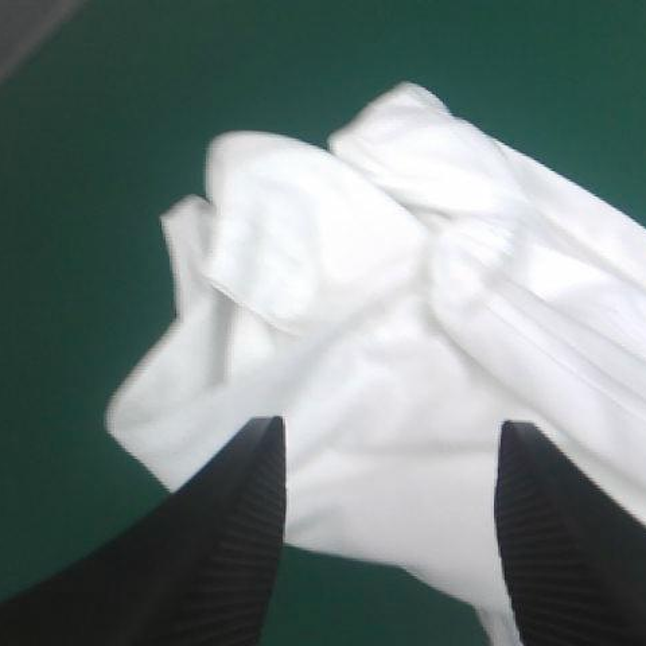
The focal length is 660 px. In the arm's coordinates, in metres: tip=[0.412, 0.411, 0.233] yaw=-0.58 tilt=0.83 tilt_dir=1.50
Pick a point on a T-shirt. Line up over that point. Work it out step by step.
T-shirt: pixel (399, 323)
Where the gripper would land: (565, 500)
Offset right in the image: about -0.064 m
Offset up in the image: about 0.072 m
Image right, in the arm's axes = (cos(yaw), sin(yaw)) = (cos(-0.58), sin(-0.58)) = (0.836, -0.548)
Image up, in the arm's axes = (-sin(yaw), cos(yaw)) = (0.548, 0.836)
Move = offset right * image right + offset up * image up = -0.064 * (0.836, -0.548) + 0.072 * (0.548, 0.836) = (-0.014, 0.095) m
Target = tip + move = (0.412, 0.411) + (-0.014, 0.095) = (0.398, 0.506) m
Length of the move = sqrt((-0.014)^2 + 0.095^2) = 0.096 m
Lined up before moving (within 0.02 m)? 0.096 >= 0.02, so no
